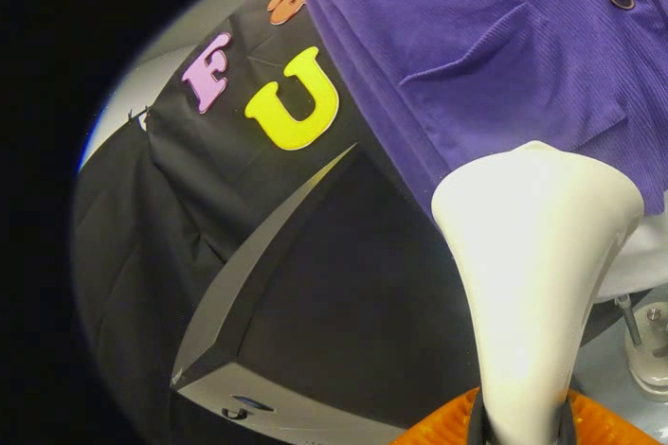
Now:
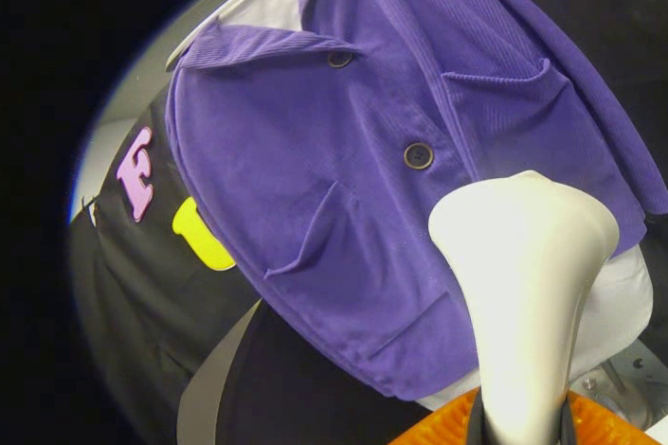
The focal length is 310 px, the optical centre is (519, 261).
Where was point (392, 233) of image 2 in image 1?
[577, 54]
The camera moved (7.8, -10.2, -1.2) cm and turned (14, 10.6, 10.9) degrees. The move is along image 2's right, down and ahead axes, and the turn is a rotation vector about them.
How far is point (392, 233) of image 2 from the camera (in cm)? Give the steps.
In image 1: (577, 54)
Lens distortion: too large to triangulate
Estimated depth ≈ 23.3 cm
